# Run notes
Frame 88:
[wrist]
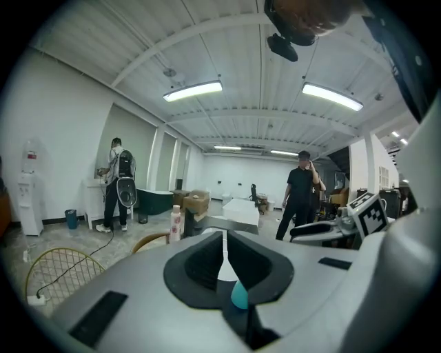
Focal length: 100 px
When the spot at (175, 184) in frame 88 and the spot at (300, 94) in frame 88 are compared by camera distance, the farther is the spot at (175, 184) in frame 88.
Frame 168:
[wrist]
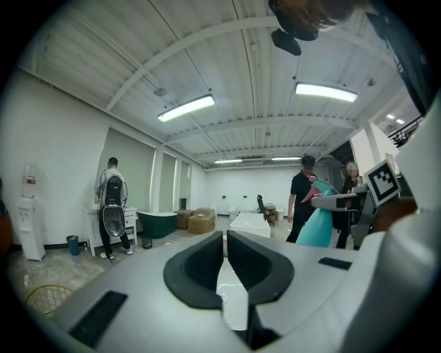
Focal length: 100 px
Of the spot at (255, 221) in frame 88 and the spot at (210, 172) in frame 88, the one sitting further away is the spot at (210, 172) in frame 88.
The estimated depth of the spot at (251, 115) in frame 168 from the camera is 6.8 ft.
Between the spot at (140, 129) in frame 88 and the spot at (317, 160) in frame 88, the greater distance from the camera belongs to the spot at (317, 160) in frame 88.
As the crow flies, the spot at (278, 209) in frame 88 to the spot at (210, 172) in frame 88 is 12.4 ft.
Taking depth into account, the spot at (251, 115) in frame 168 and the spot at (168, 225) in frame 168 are 11.1 ft apart.
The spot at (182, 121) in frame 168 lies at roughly 7.5 ft from the camera.
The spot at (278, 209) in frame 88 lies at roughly 14.8 ft from the camera.
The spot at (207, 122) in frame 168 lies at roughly 7.8 ft from the camera.
